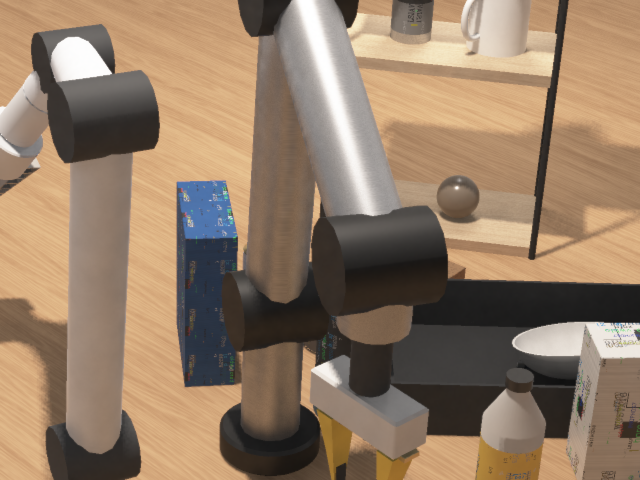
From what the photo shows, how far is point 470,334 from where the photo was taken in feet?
6.814

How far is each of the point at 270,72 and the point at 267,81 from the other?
0.48 inches

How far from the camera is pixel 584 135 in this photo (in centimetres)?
269.3

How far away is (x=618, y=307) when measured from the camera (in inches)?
82.21

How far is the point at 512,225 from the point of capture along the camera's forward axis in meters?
2.336

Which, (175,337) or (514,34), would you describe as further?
(514,34)

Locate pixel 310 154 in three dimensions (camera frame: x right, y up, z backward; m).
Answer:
(-0.009, 0.081, -1.437)

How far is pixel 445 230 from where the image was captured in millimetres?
2311

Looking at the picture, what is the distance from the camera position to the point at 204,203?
1.918 metres

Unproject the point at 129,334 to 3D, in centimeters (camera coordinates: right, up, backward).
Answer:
(-25.7, -12.8, -204.2)

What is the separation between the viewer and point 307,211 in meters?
1.645

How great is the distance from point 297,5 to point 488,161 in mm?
1148

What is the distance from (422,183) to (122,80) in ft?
3.847

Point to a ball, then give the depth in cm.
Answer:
(458,196), 230.8 cm

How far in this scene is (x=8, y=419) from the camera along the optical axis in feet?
6.095

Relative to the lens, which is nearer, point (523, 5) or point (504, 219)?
point (523, 5)

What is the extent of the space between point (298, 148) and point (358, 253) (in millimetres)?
271

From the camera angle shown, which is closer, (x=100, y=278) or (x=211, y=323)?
(x=100, y=278)
